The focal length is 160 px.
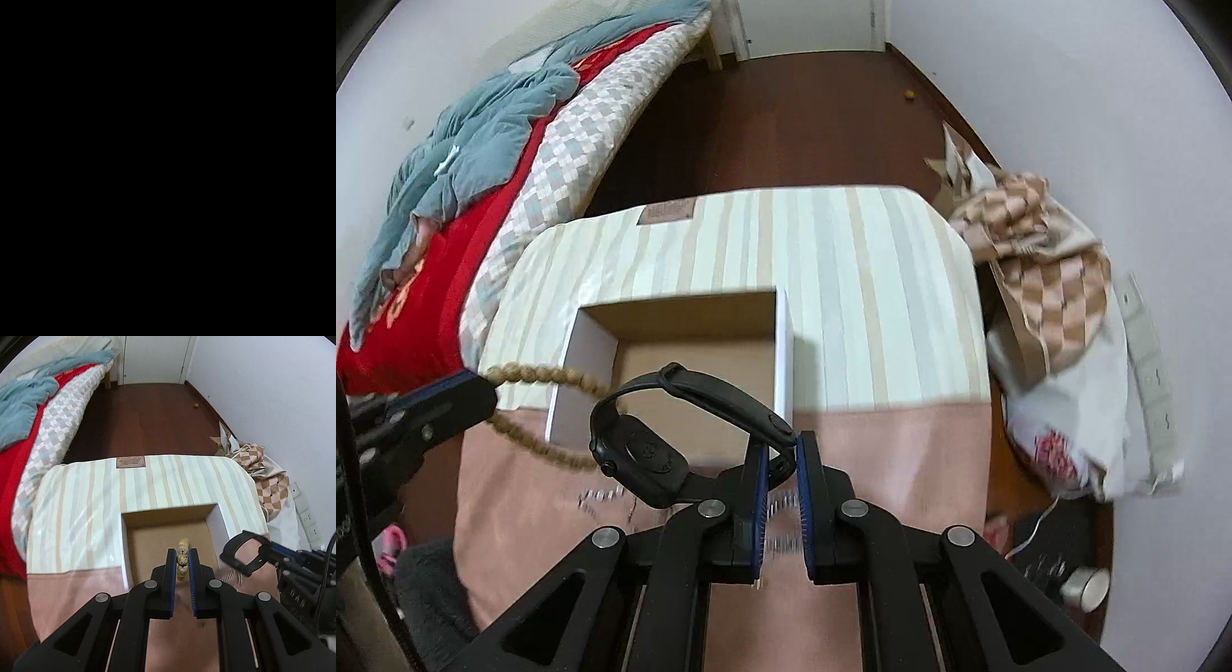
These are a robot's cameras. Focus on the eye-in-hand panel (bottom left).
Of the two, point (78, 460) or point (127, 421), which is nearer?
point (78, 460)

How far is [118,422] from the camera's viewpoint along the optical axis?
1.193 metres

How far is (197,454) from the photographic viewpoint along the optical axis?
1.115 meters

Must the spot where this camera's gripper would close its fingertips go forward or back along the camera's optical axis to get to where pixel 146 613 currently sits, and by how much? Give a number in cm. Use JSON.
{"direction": "back", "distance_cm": 7.3}

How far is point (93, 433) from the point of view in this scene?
1099 millimetres

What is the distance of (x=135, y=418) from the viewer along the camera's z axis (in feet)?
4.098

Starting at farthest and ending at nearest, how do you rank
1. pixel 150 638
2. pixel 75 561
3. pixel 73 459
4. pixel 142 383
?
1. pixel 142 383
2. pixel 73 459
3. pixel 75 561
4. pixel 150 638

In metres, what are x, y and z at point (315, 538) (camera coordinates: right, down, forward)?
(0.776, 0.177, 0.551)

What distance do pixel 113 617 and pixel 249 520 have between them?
1.226 ft

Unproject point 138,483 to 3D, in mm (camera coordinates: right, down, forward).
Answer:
(-67, -48, 364)

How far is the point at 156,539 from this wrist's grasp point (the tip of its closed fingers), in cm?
18.3

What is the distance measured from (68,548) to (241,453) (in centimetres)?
84.1

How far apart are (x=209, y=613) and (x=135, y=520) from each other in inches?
9.39

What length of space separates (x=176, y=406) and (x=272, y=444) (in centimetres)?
107.5

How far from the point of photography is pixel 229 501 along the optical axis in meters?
0.374

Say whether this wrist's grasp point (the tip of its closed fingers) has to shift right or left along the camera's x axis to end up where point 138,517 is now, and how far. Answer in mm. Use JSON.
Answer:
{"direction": "left", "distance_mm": 62}

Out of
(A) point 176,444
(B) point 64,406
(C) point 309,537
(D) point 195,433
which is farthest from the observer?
(D) point 195,433

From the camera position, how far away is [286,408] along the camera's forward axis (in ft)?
1.946

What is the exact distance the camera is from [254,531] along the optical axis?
34.0cm

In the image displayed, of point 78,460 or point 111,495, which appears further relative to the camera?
point 78,460

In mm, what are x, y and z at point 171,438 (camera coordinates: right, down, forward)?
(18, -506, 1159)

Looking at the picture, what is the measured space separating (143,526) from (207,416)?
1514 millimetres

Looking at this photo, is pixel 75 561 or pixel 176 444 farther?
pixel 176 444

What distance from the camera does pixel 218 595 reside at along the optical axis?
6.4 cm

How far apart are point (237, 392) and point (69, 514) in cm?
137.2

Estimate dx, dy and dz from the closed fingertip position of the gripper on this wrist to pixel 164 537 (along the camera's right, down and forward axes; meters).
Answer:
(-0.017, 0.025, 0.181)

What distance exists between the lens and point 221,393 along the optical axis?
1.163m
